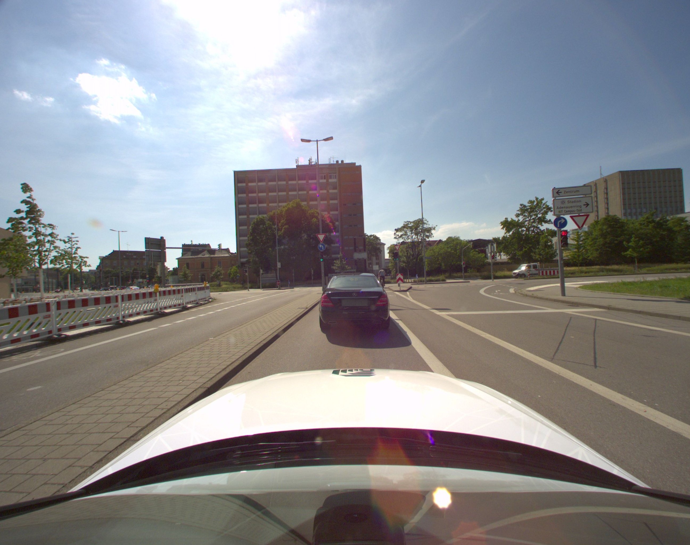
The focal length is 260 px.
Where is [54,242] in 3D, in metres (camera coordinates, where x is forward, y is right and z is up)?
(11.39, -13.03, 1.26)

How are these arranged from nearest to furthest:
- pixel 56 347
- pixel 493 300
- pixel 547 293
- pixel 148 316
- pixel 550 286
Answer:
pixel 56 347, pixel 148 316, pixel 493 300, pixel 547 293, pixel 550 286

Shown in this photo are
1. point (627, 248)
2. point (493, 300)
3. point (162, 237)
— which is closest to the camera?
point (493, 300)

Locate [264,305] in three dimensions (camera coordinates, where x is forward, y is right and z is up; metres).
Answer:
(13.09, -4.31, -1.74)

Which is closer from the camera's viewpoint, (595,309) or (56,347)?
(56,347)

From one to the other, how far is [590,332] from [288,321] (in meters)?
7.61

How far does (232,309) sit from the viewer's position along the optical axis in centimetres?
1242

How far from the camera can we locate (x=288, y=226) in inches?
2261

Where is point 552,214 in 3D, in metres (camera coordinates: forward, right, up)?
(12.44, 9.75, 2.67)

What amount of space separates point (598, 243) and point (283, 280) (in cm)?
7349

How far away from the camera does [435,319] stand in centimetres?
811

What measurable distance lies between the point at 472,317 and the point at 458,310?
1.67 metres

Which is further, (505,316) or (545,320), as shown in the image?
(505,316)

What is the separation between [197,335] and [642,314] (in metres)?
13.1

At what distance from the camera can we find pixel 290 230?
56.9m

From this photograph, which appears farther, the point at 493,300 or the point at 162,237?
the point at 162,237

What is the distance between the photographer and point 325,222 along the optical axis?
204 feet

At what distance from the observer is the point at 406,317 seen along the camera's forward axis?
8615 millimetres

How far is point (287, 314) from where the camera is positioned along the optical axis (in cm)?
893

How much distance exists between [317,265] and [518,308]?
54522 mm

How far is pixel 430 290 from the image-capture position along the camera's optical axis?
1930 centimetres

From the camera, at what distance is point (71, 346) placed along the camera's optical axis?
6.48 metres

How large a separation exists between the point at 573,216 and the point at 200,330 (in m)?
16.3
